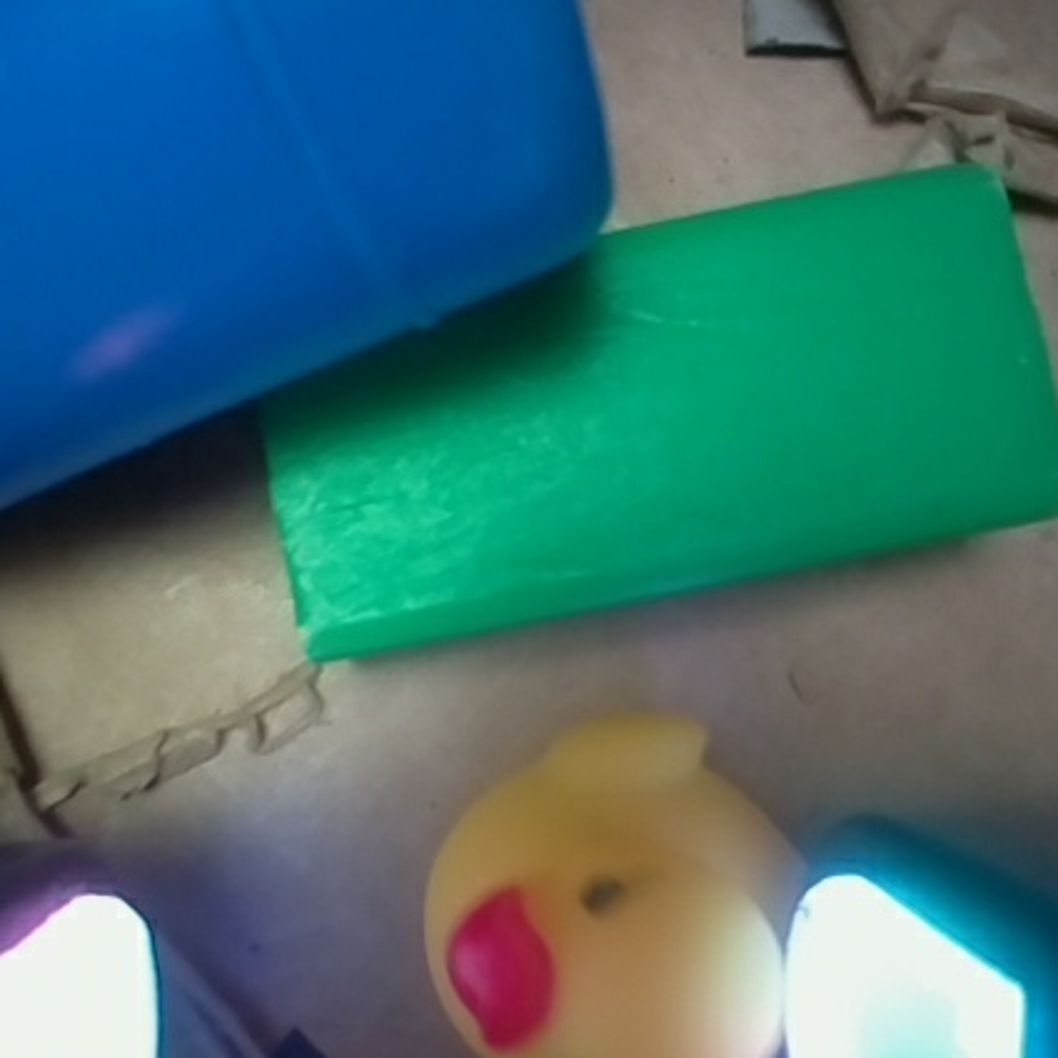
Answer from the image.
**If the picture were flipped upside down, would the yellow duck be above the green block near (807,380)?
1. yes
2. no**
1.

**To stop the yellow duck from being pushed sideways into the green block near (807,380), which side of the yellow duck should a stopper go on, left or right, as the camera sees it?
1. right
2. left**
1.

**Seen from the camera, does reaching the green block near (807,380) from its right put the hand between the yellow duck and the green block near (807,380)?
1. no
2. yes**
1.

